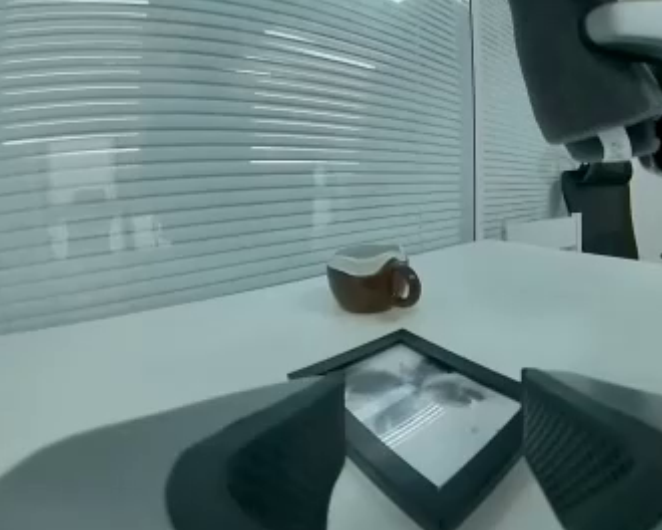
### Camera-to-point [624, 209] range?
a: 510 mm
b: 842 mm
b: 842 mm

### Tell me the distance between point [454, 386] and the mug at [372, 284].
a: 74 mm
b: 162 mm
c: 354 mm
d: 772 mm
b: 162 mm

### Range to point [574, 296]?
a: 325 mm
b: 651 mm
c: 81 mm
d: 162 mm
a: 325 mm

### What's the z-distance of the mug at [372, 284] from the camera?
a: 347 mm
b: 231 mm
a: 347 mm

